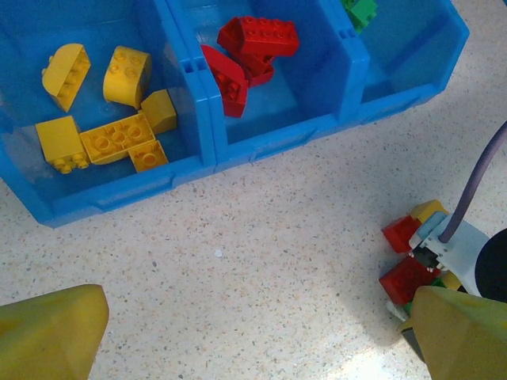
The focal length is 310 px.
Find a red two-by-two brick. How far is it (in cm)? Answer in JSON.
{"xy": [227, 73], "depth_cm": 30.2}
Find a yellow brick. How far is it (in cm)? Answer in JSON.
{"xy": [59, 134], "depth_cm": 28.1}
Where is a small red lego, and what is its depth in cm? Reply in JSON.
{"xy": [266, 37], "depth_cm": 31.9}
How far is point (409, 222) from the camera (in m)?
0.353
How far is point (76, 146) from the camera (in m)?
0.282
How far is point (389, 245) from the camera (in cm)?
36.6
